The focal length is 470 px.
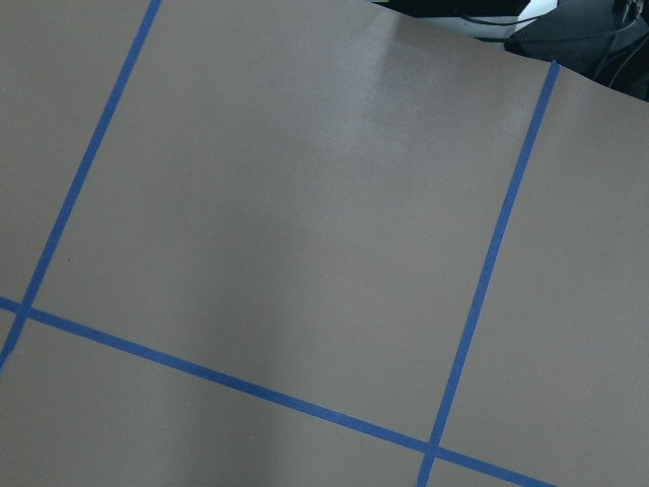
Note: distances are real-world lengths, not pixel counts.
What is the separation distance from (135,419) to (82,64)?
346 millimetres

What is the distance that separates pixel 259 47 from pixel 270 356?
1.006 feet

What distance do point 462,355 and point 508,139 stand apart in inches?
8.78

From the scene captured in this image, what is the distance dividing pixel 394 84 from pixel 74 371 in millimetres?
415

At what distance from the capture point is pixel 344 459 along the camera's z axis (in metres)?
0.44

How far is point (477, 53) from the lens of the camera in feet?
1.59

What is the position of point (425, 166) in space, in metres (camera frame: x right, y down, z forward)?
(0.101, -0.075, 0.470)

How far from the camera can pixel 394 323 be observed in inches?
17.86

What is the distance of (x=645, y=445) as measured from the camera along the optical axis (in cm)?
45.7

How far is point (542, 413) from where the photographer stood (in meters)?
0.45

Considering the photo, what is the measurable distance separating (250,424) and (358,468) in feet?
0.36

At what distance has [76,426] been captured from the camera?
427 mm

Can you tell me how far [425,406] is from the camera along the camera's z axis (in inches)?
17.64

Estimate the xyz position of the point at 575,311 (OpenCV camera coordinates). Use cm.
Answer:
(25.0, 7.0, 46.5)

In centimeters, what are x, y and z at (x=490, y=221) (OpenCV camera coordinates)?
(16.6, -2.0, 46.9)

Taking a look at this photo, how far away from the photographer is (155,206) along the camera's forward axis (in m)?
0.45

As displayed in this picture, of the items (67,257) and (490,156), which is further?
(490,156)

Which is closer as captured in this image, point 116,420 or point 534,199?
point 116,420

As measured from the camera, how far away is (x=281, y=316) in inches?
17.63

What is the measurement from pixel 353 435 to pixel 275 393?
8.4 cm

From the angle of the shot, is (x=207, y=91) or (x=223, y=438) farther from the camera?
(x=207, y=91)
